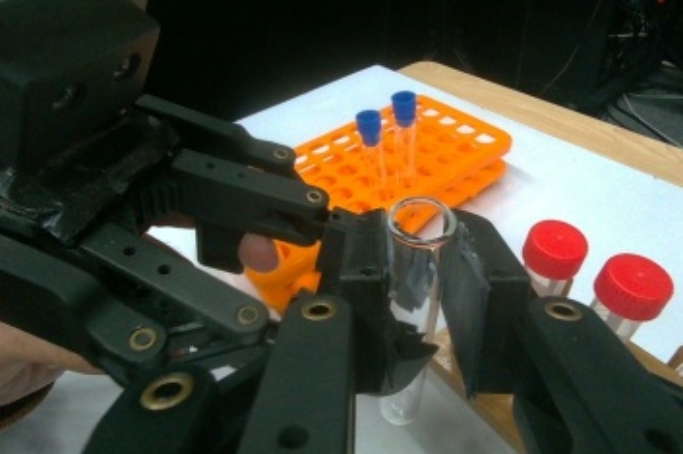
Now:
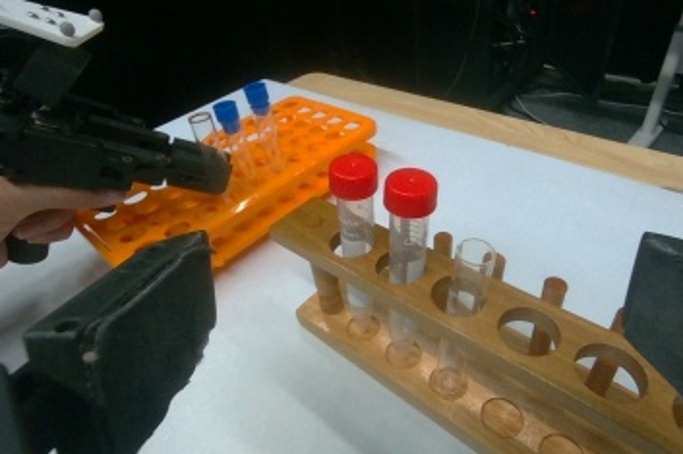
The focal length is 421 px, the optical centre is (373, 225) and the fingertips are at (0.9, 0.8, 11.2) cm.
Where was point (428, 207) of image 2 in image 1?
[657, 311]
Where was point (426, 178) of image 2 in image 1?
[660, 275]
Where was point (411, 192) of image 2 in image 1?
[643, 293]
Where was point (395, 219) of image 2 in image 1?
[619, 319]
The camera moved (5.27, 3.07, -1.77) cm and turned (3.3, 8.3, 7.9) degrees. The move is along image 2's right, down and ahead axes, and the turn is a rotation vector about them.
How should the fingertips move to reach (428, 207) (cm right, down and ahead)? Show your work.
Match in image 1: (657, 311)
Lens distortion: small
Without the rotation = (657, 311) rotated by (-3.3, -8.3, -7.9) degrees = (588, 295)
Disparity in x = 588 - 428 = 160 px
Pixels from centre = 588 - 373 = 215 px
Depth = (focal length * move right - pixels from centre * move ahead) / disparity = (421 * 5.27 - 215 * (-1.77)) / 160 = (2218.67 - (-380.55)) / 160 = 2599.22 / 160 = 16.2 cm
Right of the camera = (x - centre x) * depth / focal length = (428 - 373) * 16.2 / 421 = 2.1 cm
Down from the camera = (y - centre y) * depth / focal length = (207 - 225) * 16.2 / 421 = -0.7 cm
From the fingertips = (right, down, depth) - fingertips = (2.1, -0.7, 16.2) - (0.9, 0.8, 11.2) = (1.2, -1.5, 5.0) cm
Would closing now pinch that exact spot? no
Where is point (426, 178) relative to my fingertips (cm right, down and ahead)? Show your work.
Match in image 1: (660, 275)
Lens distortion: small
Without the rotation = (660, 275) rotated by (-3.3, -8.3, -7.9) degrees = (585, 262)
Disparity in x = 585 - 426 = 159 px
Pixels from centre = 585 - 373 = 212 px
Depth = (focal length * move right - pixels from centre * move ahead) / disparity = (421 * 5.27 - 212 * (-1.77)) / 159 = (2218.67 - (-375.24)) / 159 = 2593.91 / 159 = 16.3 cm
Right of the camera = (x - centre x) * depth / focal length = (426 - 373) * 16.3 / 421 = 2.1 cm
Down from the camera = (y - centre y) * depth / focal length = (178 - 225) * 16.3 / 421 = -1.8 cm
From the fingertips = (right, down, depth) - fingertips = (2.1, -1.8, 16.3) - (0.9, 0.8, 11.2) = (1.2, -2.6, 5.1) cm
Would closing now pinch that exact spot? no
